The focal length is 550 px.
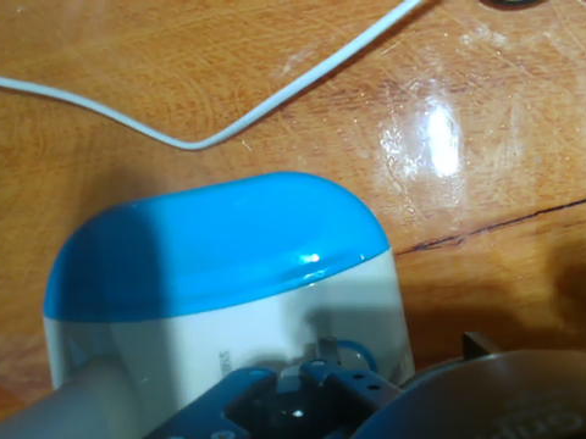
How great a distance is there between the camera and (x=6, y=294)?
279 millimetres

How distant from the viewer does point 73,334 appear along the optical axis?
0.241 meters

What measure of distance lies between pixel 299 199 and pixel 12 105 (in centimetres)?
15.7

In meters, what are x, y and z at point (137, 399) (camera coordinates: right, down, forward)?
(-0.064, 0.074, 0.228)

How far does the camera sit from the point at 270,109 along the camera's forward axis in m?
0.252

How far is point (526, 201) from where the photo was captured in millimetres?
241

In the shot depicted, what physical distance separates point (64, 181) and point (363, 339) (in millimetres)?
164

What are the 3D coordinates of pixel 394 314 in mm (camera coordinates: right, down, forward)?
(42, 39, 228)

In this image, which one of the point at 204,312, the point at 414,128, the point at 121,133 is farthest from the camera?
the point at 121,133

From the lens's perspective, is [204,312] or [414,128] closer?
[204,312]

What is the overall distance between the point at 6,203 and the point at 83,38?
0.090 m

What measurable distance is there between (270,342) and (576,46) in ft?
0.598

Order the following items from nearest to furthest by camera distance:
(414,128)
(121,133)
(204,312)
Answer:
(204,312), (414,128), (121,133)

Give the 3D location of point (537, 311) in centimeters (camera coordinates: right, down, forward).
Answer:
(10.7, 4.0, 24.0)

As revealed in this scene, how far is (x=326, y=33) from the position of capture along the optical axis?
0.255 meters

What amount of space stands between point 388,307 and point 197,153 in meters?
0.115

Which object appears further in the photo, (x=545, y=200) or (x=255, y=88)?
(x=255, y=88)

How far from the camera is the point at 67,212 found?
274mm

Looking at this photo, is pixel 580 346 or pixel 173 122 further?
pixel 173 122

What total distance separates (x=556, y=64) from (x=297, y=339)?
0.535 ft

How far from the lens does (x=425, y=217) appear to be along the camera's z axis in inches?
9.74

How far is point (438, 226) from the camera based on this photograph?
0.247 meters

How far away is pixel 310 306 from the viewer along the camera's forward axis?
22.4cm
